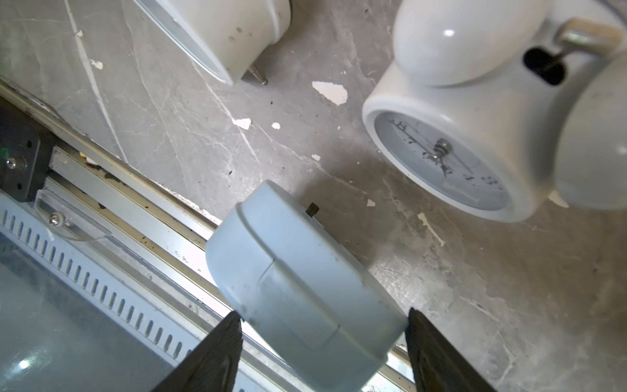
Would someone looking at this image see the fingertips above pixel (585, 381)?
Yes.
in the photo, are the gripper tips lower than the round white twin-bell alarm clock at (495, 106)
Yes.
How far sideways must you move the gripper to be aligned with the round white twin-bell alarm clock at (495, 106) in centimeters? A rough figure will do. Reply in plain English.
Measured left/right from the fingertips, the round white twin-bell alarm clock at (495, 106) sits 5 cm to the right.
